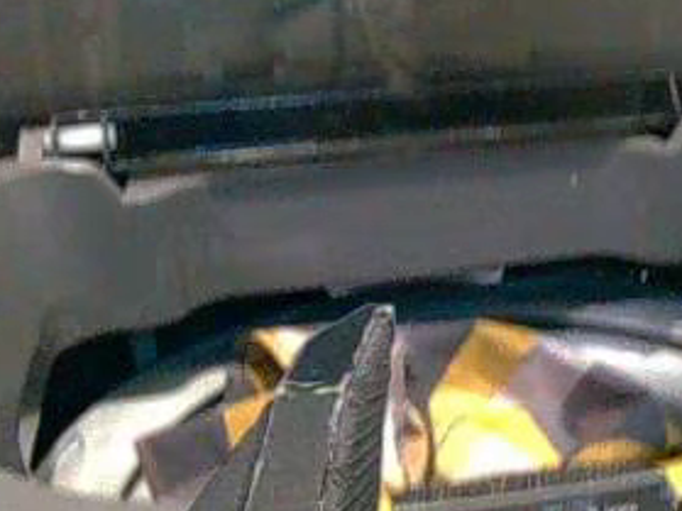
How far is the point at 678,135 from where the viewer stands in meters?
0.513

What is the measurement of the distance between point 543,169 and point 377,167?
87 millimetres

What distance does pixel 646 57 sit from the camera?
537 mm

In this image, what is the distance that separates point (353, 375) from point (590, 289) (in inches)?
18.47

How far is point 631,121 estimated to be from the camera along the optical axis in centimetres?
51.9

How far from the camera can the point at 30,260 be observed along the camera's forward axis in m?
0.443

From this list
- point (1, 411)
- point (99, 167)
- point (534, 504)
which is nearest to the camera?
point (534, 504)

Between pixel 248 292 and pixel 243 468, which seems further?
pixel 248 292

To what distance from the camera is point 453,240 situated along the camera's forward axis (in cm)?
51.9

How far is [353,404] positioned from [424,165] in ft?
1.387

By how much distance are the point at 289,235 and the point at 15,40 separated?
156 millimetres

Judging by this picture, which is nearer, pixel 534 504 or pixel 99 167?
pixel 534 504

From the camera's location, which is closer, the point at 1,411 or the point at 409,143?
the point at 1,411

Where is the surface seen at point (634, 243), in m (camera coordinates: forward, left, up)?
(0.527, -0.159, 0.007)

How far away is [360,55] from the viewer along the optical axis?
519 millimetres

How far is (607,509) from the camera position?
23.7 cm

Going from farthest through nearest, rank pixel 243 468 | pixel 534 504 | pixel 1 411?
pixel 1 411 > pixel 534 504 > pixel 243 468

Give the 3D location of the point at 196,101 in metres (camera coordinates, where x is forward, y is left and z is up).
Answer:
(0.506, 0.071, 0.078)

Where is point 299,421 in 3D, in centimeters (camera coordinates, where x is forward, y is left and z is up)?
(8.7, 0.3, -1.4)

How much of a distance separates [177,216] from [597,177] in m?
0.215

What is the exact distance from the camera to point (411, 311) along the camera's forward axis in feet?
1.749

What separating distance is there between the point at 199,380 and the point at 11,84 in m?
0.167

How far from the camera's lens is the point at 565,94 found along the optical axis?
51.6 centimetres
